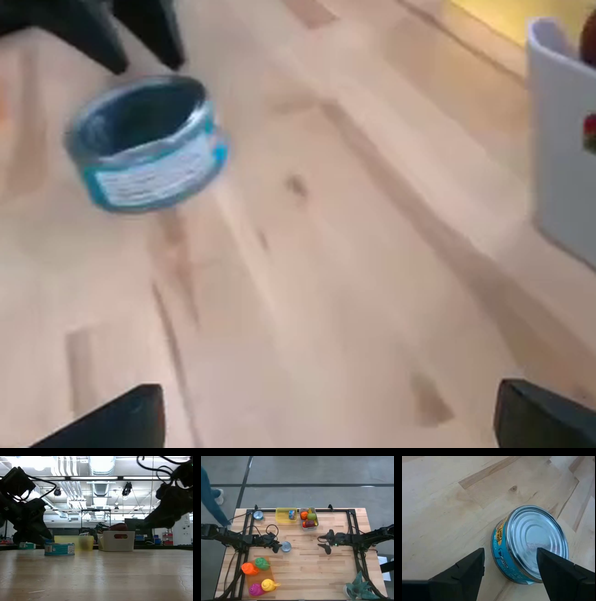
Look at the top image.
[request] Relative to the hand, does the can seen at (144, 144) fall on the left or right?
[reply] left
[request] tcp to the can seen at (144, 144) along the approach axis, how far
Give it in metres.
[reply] 0.223 m
